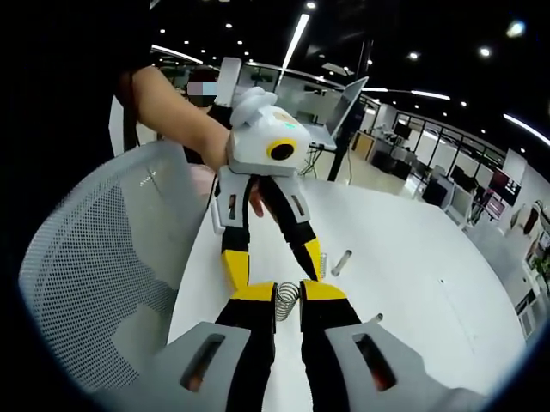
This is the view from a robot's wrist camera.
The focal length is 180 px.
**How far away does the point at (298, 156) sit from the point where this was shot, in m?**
0.17

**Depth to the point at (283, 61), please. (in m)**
4.48

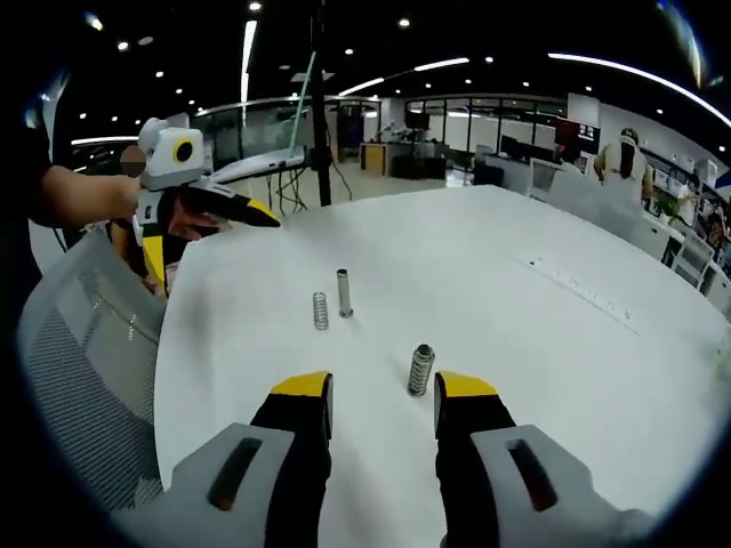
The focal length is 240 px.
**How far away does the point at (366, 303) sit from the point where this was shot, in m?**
0.30

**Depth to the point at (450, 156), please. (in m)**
5.29

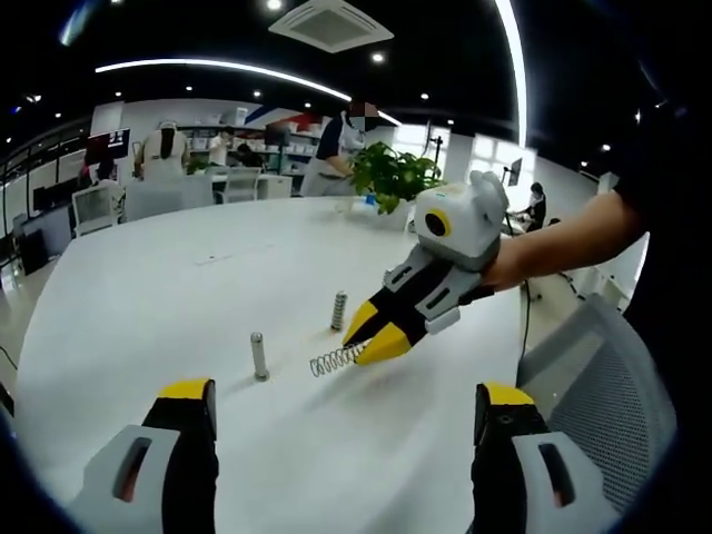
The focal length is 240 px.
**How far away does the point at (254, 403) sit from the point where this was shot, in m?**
0.19

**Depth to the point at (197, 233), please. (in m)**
0.58

